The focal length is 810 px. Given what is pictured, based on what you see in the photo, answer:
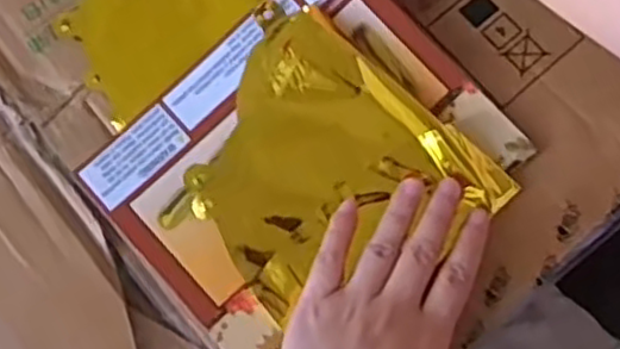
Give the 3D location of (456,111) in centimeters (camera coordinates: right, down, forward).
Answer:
(8.1, -3.5, 44.1)

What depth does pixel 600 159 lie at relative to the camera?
438 mm

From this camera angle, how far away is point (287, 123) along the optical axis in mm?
441

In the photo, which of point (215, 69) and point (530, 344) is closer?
point (215, 69)

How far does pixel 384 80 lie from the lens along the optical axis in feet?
1.44

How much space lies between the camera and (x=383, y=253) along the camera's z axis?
0.41 metres

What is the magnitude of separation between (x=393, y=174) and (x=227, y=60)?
0.366 feet

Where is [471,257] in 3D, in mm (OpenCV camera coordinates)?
(83, 43, 416)

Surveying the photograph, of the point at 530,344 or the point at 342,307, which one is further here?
the point at 530,344

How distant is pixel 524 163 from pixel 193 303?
192 mm

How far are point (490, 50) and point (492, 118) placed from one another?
43 mm

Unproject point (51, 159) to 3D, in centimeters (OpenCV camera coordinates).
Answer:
(-14.3, -0.9, 45.4)

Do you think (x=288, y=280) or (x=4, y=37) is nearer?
(x=288, y=280)

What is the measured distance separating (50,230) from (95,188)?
33 millimetres

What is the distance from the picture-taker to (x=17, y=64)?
47.1 centimetres

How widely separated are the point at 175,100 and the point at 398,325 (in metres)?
0.17

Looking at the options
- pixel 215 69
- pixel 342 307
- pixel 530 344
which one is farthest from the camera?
pixel 530 344

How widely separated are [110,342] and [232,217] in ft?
0.29

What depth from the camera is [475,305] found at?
421 mm

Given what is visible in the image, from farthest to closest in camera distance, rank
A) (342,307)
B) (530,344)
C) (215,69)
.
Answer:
(530,344), (215,69), (342,307)

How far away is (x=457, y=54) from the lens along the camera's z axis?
45.8cm

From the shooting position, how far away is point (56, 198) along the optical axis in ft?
1.47

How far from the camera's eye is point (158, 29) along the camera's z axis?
1.535 feet
